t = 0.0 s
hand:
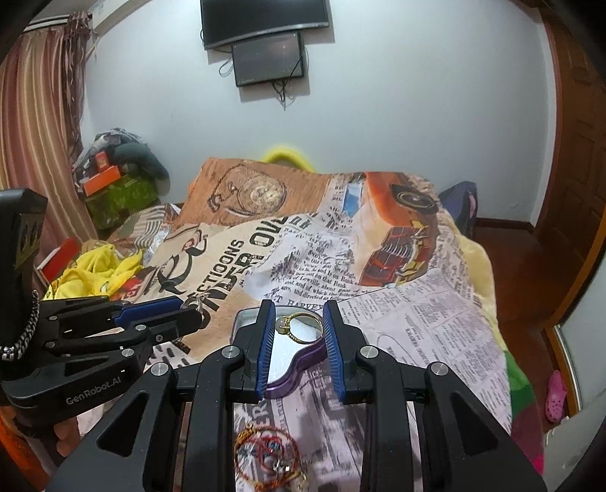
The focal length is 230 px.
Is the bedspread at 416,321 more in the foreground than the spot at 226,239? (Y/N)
Y
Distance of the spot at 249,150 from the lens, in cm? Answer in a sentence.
The depth is 136.0 centimetres.
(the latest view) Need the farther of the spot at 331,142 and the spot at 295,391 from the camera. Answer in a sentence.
The spot at 331,142 is farther.
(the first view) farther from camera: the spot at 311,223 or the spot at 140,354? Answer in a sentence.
The spot at 311,223 is further.
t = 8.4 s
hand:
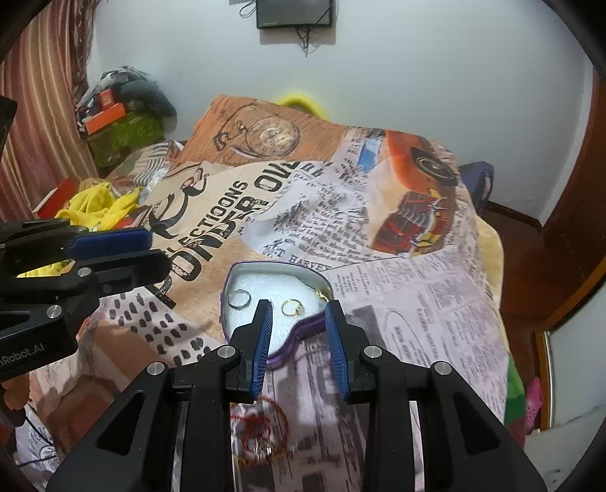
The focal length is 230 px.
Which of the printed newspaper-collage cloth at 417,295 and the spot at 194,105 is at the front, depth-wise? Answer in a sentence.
The printed newspaper-collage cloth at 417,295 is nearer.
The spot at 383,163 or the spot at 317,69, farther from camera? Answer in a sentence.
I'd go with the spot at 317,69.
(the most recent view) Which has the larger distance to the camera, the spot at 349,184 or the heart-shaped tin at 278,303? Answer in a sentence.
The more distant is the spot at 349,184.
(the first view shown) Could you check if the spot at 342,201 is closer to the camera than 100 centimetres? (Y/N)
Y
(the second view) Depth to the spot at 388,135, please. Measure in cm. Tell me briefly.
61.3 centimetres.
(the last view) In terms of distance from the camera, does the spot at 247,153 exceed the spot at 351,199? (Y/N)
Y
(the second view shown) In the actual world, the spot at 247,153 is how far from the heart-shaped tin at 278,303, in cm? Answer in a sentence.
I'd say 39.9 centimetres.
